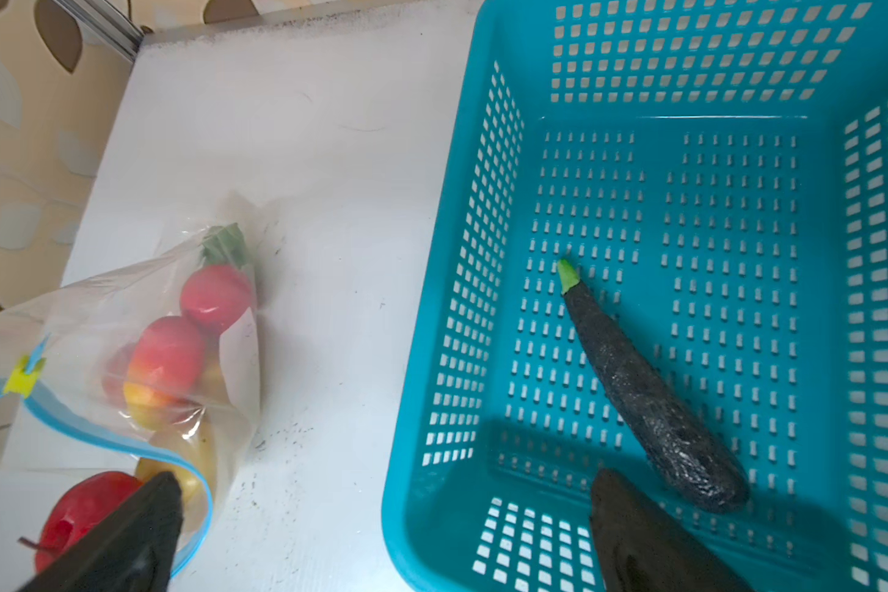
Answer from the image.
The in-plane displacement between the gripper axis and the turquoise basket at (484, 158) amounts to 0.070 meters right and 0.020 meters up.
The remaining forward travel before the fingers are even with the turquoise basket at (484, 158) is 0.217 meters.
